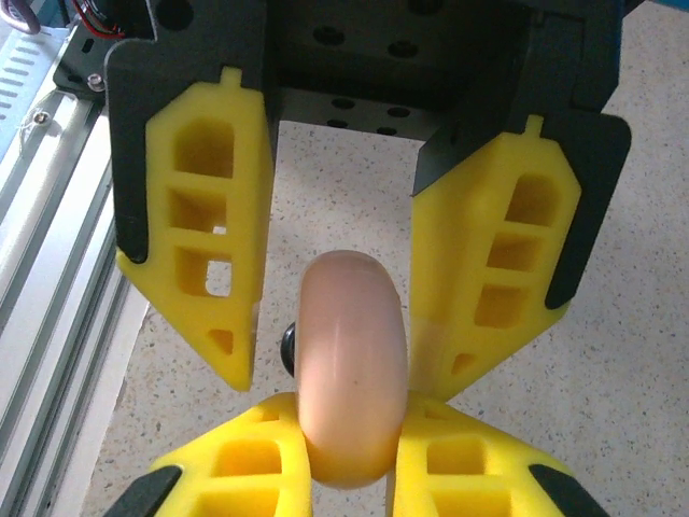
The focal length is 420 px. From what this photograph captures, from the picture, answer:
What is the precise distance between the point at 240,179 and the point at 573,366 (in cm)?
35.0

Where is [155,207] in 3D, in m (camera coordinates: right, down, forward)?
(-0.034, -0.010, 0.076)

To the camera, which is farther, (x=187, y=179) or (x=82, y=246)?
(x=82, y=246)

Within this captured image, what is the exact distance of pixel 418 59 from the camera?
0.305 feet

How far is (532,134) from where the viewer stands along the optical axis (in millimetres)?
78

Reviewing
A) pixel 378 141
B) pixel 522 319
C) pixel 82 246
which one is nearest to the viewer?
pixel 522 319

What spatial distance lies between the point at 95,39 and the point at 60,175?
0.124 metres

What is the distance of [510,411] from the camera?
0.320 m

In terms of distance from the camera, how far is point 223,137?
3.03 inches

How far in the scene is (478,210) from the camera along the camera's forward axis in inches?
3.27

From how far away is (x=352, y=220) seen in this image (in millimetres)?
349

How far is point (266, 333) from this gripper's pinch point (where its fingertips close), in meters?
0.222

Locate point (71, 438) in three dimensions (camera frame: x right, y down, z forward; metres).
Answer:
(-0.174, 0.112, 0.265)

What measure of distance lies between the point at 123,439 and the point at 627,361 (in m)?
0.391

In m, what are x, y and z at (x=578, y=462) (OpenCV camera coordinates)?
(0.177, 0.152, 0.317)

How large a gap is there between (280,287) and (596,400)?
10.56 inches

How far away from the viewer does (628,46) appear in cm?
48.9

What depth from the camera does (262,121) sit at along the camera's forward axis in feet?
0.245

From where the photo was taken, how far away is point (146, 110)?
7.1 cm

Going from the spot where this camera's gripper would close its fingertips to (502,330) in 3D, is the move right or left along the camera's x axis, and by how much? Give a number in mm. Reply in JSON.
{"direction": "right", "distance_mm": 32}

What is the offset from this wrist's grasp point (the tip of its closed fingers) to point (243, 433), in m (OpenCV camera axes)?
(-0.019, -0.005, -0.021)

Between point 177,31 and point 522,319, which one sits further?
point 522,319

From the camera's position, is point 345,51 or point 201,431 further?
point 201,431

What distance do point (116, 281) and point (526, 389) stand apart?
12.61 inches

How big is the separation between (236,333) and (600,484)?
34.9 centimetres

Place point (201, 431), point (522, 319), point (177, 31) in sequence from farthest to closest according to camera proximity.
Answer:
point (201, 431) > point (522, 319) > point (177, 31)

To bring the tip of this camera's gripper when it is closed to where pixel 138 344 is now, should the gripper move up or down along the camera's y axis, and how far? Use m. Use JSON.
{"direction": "down", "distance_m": 0.021}
